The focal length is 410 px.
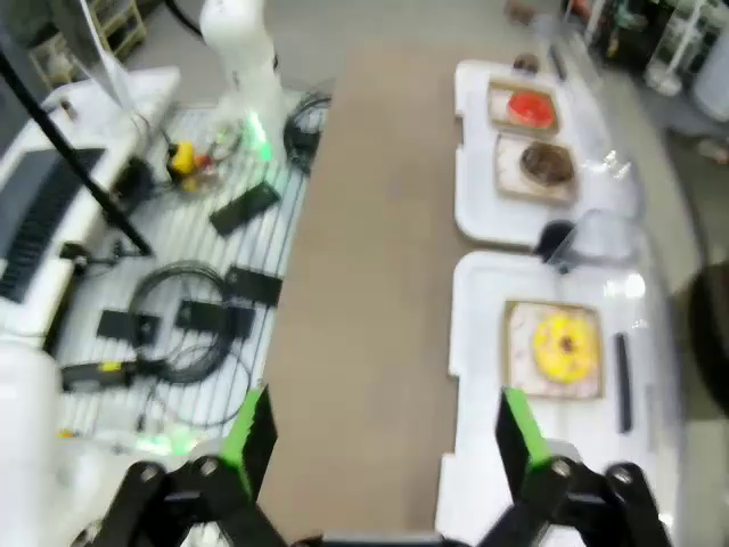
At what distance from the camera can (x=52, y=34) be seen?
5.959 ft

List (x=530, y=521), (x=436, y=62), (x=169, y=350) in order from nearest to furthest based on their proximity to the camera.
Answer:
(x=530, y=521)
(x=169, y=350)
(x=436, y=62)

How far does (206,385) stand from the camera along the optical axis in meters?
0.67

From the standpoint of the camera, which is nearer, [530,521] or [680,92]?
[530,521]

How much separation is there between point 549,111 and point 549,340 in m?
0.47

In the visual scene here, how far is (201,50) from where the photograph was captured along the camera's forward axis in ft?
7.98

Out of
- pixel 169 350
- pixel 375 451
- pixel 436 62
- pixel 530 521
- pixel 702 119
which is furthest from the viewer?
pixel 702 119

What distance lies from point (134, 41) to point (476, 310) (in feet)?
11.63

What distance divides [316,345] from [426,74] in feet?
2.05

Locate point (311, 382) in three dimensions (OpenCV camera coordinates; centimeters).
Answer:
(-6.9, 12.9, 52.2)

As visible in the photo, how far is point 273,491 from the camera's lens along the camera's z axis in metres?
0.46

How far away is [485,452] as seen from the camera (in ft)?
1.52

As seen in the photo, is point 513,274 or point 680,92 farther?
point 680,92

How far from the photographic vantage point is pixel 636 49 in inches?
86.18

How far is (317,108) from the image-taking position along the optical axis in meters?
0.93

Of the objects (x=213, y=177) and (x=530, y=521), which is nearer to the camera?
(x=530, y=521)

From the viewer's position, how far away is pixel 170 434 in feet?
2.01

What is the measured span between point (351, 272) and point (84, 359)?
1.865 feet

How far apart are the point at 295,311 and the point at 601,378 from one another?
434mm

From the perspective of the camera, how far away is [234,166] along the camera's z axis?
2.937 ft

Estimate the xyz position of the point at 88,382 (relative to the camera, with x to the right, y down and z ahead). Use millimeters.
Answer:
(-511, 184, 626)

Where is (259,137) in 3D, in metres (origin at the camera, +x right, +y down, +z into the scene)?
(-0.238, -0.328, 0.871)

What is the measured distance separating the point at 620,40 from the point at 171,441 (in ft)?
10.78
